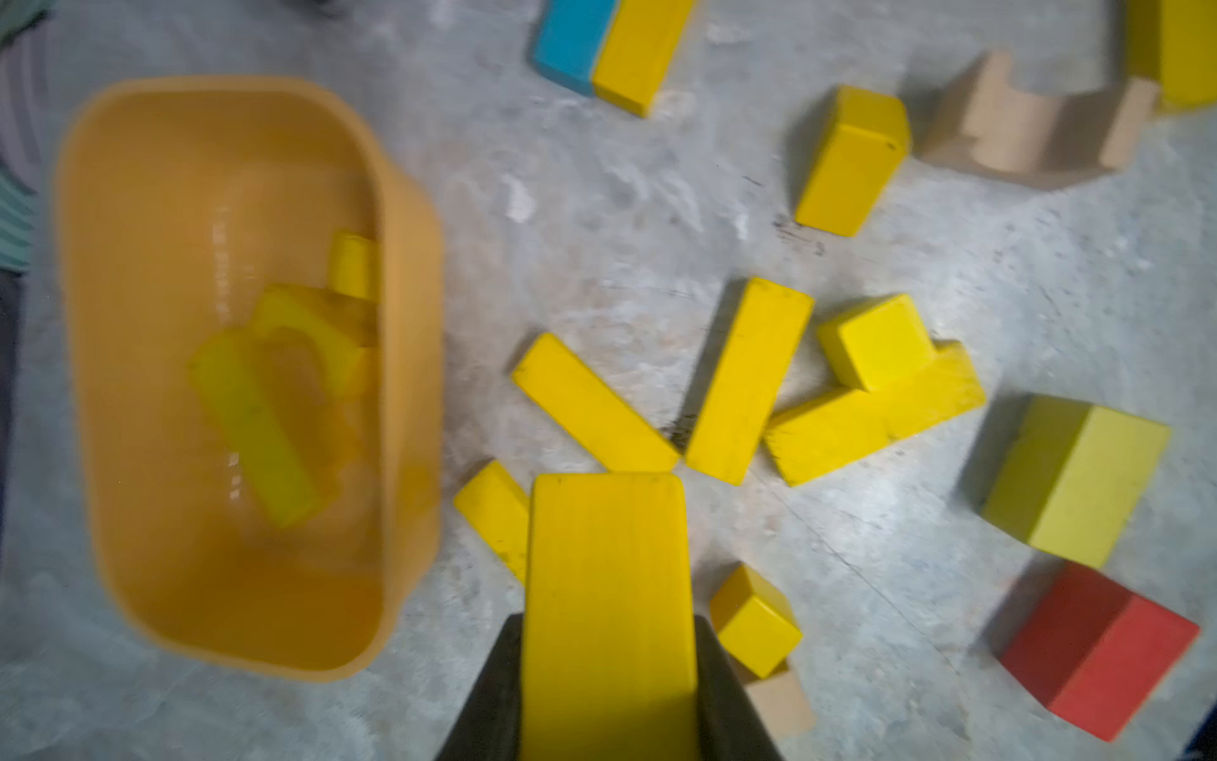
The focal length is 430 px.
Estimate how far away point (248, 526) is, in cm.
26.4
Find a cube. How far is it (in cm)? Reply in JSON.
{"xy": [1100, 643], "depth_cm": 17.8}
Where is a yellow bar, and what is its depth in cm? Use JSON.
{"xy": [555, 378], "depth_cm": 21.4}
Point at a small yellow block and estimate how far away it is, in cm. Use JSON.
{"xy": [606, 651], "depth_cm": 6.9}
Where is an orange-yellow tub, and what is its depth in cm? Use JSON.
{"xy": [213, 178], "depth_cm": 23.1}
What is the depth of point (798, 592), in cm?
22.3
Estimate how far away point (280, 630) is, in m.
0.220
